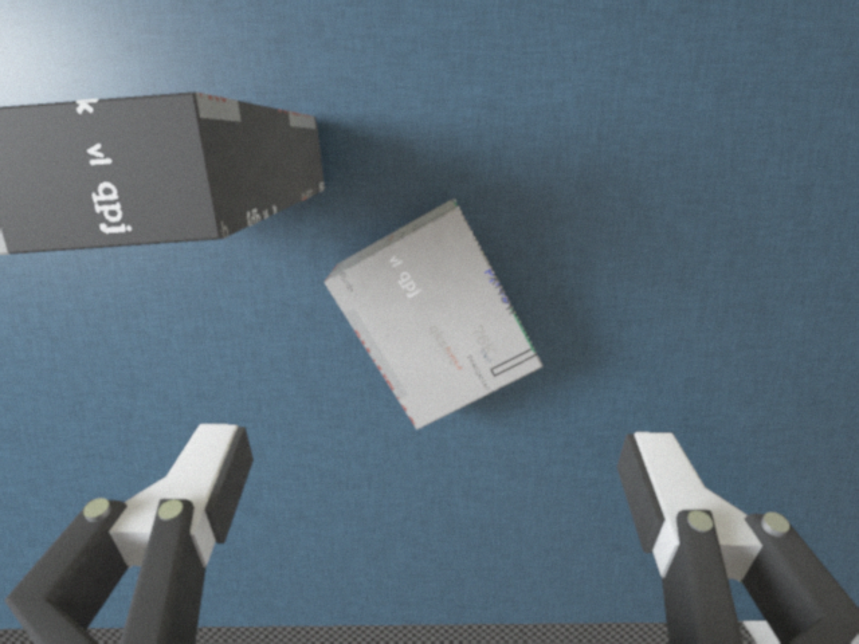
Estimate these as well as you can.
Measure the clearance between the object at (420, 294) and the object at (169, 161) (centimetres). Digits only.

4

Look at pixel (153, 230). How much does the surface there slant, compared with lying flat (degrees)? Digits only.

0

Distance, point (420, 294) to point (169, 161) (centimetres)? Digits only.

17

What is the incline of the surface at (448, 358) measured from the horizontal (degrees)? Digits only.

0

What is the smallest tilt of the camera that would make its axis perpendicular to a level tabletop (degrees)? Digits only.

18

